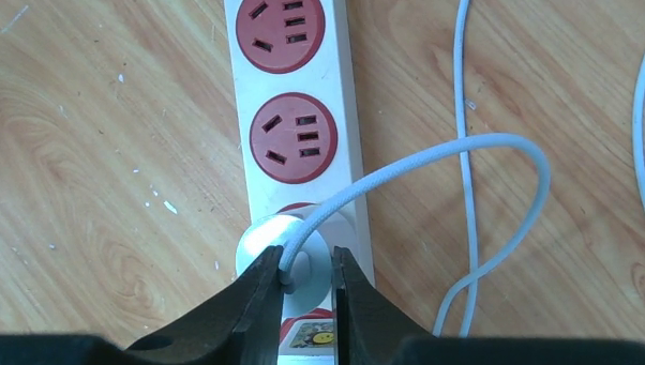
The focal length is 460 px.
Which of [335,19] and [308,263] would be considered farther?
[335,19]

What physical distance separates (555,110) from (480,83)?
0.033 metres

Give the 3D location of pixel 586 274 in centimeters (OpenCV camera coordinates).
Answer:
(11.3, 3.9, 19.4)

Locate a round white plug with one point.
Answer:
(257, 245)

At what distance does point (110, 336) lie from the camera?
0.826 feet

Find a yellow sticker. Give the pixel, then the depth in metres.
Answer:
[310,335], 0.171 metres

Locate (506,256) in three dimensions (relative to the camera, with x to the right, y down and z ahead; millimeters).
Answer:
(81, 33, 201)

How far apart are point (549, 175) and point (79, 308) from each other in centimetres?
25.1

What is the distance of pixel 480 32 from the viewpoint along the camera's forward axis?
196 mm

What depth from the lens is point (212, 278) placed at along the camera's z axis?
235 mm

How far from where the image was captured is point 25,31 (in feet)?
0.809

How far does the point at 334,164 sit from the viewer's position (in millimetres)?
185

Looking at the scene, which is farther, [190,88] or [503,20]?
[190,88]

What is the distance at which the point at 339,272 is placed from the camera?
11.7 cm

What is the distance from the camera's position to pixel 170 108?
23.1 centimetres

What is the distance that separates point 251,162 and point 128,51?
0.098 m

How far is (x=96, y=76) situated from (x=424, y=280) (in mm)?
194

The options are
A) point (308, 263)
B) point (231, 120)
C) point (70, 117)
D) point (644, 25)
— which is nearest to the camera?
point (308, 263)

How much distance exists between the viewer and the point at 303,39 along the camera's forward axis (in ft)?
0.608

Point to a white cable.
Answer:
[527, 145]
